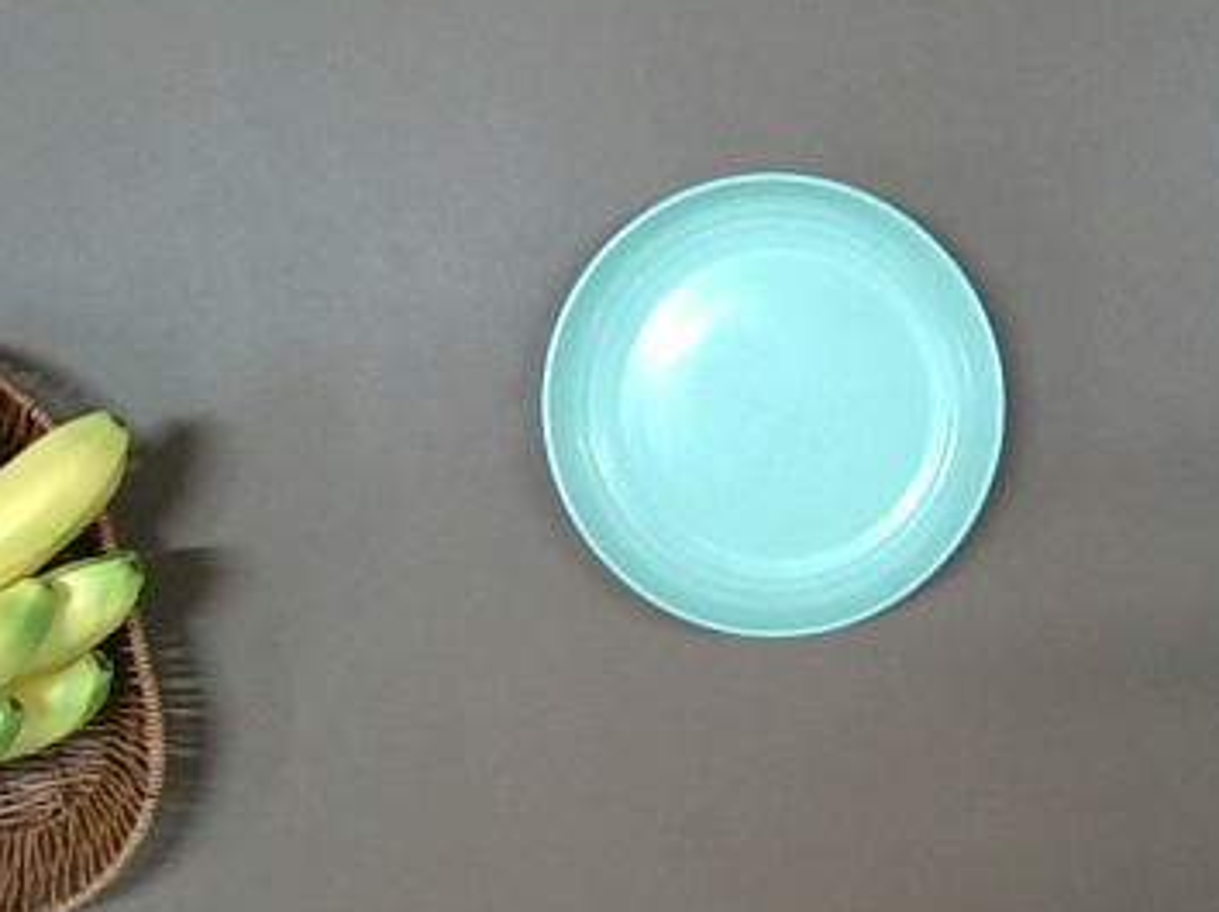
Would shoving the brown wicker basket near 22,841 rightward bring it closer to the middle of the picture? Yes.
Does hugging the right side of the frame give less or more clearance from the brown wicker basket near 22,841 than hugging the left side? More.
